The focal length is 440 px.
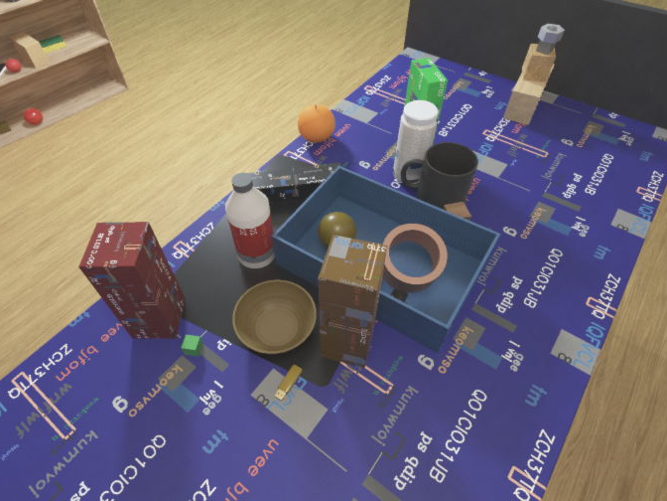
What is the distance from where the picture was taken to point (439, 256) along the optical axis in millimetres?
668

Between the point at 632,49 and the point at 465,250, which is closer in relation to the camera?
the point at 465,250

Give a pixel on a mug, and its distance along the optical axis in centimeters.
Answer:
(442, 184), 77.0 centimeters

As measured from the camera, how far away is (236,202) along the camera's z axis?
0.648 metres

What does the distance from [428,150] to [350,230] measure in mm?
210

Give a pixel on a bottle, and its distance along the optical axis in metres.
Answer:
(250, 223), 0.661 metres

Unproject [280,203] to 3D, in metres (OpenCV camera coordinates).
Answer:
(-0.103, -0.091, 0.848)

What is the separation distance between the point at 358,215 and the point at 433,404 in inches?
14.20

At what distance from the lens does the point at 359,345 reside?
0.591 m

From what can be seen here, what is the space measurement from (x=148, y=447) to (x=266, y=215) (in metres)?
0.360

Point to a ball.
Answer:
[335,227]

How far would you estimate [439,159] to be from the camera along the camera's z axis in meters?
0.834

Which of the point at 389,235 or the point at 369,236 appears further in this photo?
the point at 369,236

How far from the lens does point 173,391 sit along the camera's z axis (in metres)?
0.616

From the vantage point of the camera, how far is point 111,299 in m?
0.577

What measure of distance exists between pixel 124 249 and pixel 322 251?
336 millimetres

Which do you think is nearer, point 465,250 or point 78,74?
point 465,250

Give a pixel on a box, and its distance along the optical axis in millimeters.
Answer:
(134, 278), 540 millimeters

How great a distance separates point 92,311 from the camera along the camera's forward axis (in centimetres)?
69.4

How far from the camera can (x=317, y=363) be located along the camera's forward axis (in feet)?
2.117

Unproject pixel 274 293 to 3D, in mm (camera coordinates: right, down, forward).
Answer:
(-94, 68, 694)
